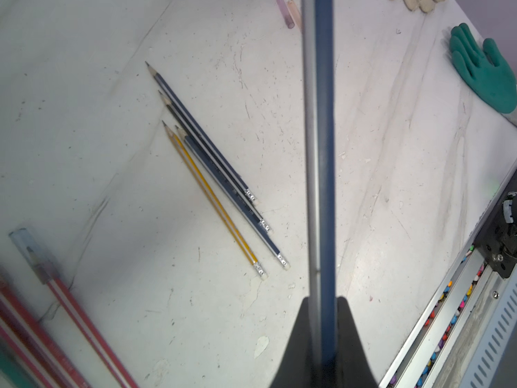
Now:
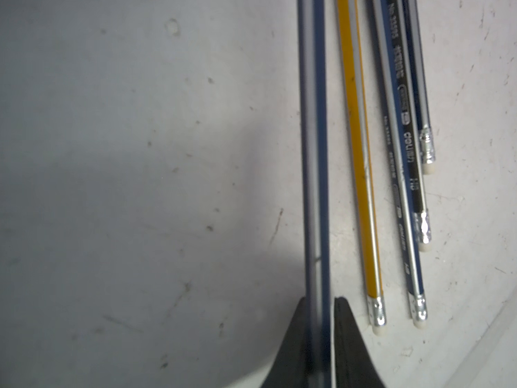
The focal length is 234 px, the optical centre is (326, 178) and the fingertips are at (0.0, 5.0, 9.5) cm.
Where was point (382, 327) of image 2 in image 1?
[265, 276]
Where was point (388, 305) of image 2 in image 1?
[268, 267]
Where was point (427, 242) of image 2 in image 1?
[269, 231]
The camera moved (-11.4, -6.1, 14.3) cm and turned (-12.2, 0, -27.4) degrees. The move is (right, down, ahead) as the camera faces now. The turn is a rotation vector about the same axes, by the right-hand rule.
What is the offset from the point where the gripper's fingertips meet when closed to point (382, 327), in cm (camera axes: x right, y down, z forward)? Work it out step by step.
In image 1: (265, 276)
Lens distortion: small
With the camera's turn undone = (265, 276) rotated by (12.2, 0, 27.4) degrees = (243, 187)
Parallax in y = 187 - 327 = -140 px
Pixels from centre = 187 - 178 = 9 px
Depth = (focal length * move down - pixels from centre * move ahead) / parallax = (234 * (-6.1) - 9 * 14.3) / (-140) = (-1427.4 - 128.7) / (-140) = -1556.1 / (-140) = 11.1 cm
Right of the camera ~ 2.6 cm
Down from the camera ~ 6.6 cm
From the fingertips = (right, down, depth) - fingertips = (2.6, 6.6, 11.1) - (0.0, 5.0, 9.5) = (2.6, 1.6, 1.6) cm
Between the fingers? no
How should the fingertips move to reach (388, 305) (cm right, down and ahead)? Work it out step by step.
In image 1: (268, 267)
Lens distortion: small
With the camera's turn undone = (268, 267) rotated by (12.2, 0, 27.4) degrees = (249, 181)
Parallax in x = 249 - 388 = -139 px
Pixels from centre = 249 - 326 = -77 px
Depth = (focal length * move right - pixels from centre * move ahead) / parallax = (234 * (-11.4) - (-77) * 14.3) / (-139) = (-2667.6 - (-1101.1)) / (-139) = -1566.5 / (-139) = 11.3 cm
Right of the camera ~ 3.0 cm
Down from the camera ~ 5.8 cm
From the fingertips = (right, down, depth) - fingertips = (3.0, 5.8, 11.3) - (0.0, 5.0, 9.5) = (3.0, 0.8, 1.8) cm
Between the fingers? maybe
